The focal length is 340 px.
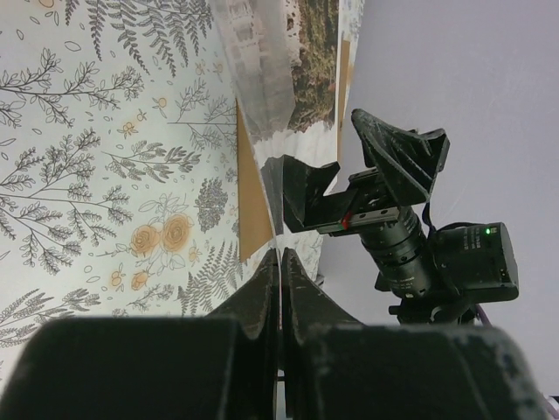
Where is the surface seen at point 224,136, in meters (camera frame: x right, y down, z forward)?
(-0.068, -0.084, 0.385)

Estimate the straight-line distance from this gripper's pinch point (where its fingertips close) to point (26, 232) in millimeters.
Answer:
180

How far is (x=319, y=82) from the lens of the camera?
583 mm

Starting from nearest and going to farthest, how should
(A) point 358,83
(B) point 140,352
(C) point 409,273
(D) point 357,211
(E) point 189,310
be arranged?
(B) point 140,352
(D) point 357,211
(C) point 409,273
(E) point 189,310
(A) point 358,83

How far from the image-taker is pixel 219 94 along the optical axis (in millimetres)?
364

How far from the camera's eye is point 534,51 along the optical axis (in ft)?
2.148

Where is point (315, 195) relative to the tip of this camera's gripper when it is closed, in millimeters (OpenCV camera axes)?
(32, -35, 187)

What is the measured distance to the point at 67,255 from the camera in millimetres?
248

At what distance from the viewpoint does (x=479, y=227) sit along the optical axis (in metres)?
0.303

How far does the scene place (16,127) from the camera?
0.664 feet

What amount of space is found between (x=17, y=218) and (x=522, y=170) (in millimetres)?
803

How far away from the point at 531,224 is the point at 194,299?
672 millimetres

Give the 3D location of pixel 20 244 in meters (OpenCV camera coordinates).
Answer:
(-0.170, 0.022, 0.218)

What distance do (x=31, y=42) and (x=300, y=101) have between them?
1.255ft

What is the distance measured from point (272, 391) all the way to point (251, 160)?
391mm

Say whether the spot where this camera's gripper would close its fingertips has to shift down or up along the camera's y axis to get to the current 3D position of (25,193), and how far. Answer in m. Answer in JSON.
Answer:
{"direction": "up", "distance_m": 0.031}

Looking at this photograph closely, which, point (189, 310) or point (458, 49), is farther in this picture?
point (458, 49)

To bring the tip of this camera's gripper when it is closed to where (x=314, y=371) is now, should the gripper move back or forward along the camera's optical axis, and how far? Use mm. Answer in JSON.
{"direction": "back", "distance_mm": 114}

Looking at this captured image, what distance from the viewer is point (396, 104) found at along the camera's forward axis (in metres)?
0.768

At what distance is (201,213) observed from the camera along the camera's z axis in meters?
0.377

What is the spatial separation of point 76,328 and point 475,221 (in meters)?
0.813

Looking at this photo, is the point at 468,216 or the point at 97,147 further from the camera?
the point at 468,216

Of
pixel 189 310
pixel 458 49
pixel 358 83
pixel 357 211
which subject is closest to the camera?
pixel 357 211

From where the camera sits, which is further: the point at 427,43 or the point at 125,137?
the point at 427,43

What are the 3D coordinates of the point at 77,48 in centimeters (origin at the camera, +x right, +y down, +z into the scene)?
(-13.7, -10.7, 22.4)

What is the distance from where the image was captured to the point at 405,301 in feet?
1.157

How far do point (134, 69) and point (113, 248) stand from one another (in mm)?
144
